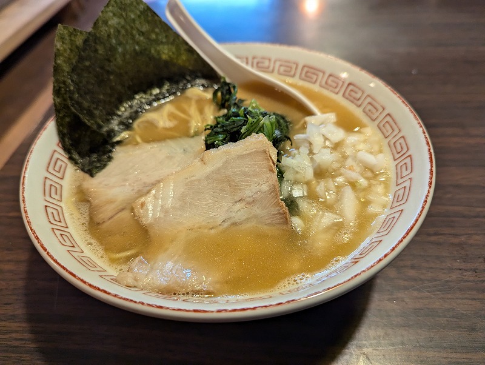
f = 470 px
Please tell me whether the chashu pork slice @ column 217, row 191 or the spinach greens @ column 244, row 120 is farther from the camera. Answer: The spinach greens
